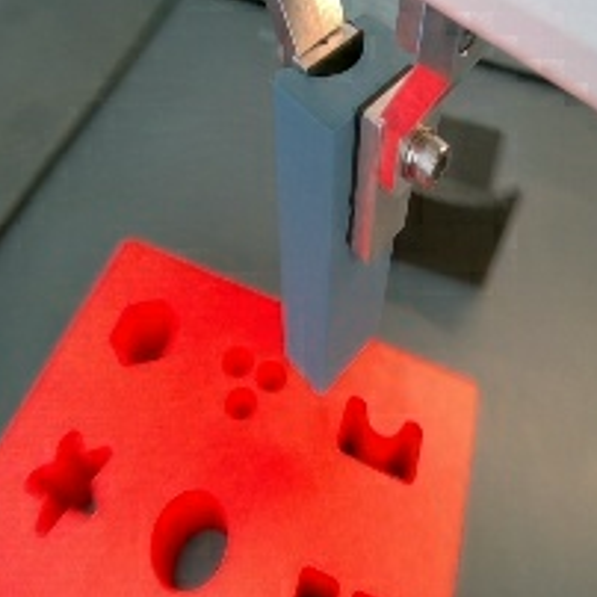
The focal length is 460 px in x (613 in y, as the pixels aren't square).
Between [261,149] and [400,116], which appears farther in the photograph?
[261,149]

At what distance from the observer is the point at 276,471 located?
23.4 centimetres

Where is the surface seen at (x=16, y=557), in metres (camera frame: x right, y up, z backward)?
(-0.128, -0.088, -0.215)

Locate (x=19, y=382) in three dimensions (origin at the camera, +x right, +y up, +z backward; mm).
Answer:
(-184, -42, -311)

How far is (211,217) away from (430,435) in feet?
0.727

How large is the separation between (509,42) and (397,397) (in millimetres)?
202

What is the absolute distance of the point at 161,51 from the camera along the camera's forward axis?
48.4cm

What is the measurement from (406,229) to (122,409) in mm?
211

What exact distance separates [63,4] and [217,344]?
293 mm

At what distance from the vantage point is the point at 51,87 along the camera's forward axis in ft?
1.317

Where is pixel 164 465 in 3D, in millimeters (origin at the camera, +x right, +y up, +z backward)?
(-67, -63, -234)

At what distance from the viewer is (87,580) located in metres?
0.210

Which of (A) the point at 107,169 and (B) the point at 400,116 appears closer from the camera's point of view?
(B) the point at 400,116

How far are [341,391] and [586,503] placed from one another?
16.6cm

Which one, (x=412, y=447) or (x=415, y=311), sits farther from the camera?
(x=415, y=311)

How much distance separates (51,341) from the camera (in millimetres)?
325

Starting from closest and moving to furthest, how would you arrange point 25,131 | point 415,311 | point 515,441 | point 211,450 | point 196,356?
1. point 211,450
2. point 196,356
3. point 515,441
4. point 415,311
5. point 25,131

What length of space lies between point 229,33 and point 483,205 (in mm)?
326

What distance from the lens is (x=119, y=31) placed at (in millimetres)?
465

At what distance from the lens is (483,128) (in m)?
0.376

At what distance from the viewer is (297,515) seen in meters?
0.224

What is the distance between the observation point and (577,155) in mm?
423

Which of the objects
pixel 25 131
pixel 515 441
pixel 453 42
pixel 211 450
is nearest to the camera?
pixel 453 42
